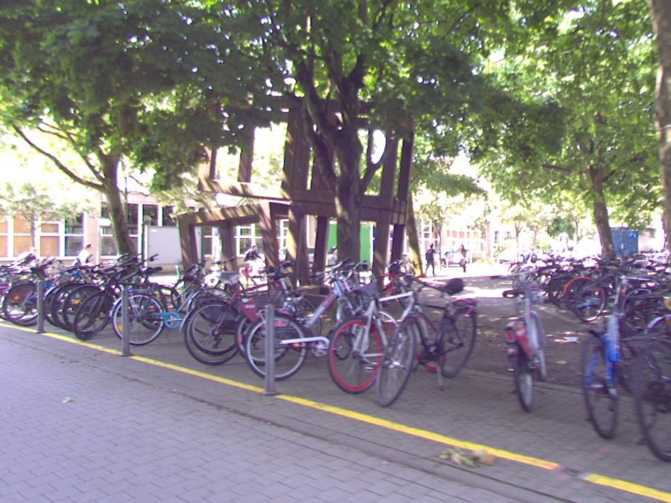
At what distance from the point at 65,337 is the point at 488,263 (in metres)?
48.2

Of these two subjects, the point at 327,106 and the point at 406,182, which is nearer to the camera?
the point at 327,106

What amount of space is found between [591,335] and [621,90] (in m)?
5.58

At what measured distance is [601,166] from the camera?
2594cm

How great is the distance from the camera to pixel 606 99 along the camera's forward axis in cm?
1198

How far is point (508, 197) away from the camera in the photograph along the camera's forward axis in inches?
1413

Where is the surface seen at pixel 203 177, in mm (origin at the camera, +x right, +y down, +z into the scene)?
(-2846, -1604, 13906)

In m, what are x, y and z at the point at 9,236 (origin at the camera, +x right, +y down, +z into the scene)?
(-15.91, -0.75, 32.48)

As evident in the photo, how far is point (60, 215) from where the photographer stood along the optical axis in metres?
29.8

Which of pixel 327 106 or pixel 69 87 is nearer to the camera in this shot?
pixel 69 87

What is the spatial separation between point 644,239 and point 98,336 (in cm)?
4734

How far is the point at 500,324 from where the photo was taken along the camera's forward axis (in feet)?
34.1

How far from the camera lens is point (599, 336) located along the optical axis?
8.50 meters

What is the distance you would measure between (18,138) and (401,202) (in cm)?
1094

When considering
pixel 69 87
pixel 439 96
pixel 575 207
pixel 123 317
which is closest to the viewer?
pixel 439 96

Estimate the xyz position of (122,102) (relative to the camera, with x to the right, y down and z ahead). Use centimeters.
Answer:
(-272, -189, 830)

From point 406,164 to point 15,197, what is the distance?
69.8 feet

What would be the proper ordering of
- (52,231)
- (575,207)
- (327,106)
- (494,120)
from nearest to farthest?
1. (327,106)
2. (494,120)
3. (52,231)
4. (575,207)

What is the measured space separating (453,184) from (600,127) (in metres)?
12.4

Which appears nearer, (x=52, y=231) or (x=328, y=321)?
(x=328, y=321)

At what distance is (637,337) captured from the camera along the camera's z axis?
326 inches

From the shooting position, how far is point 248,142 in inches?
284

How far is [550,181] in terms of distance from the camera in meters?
34.7
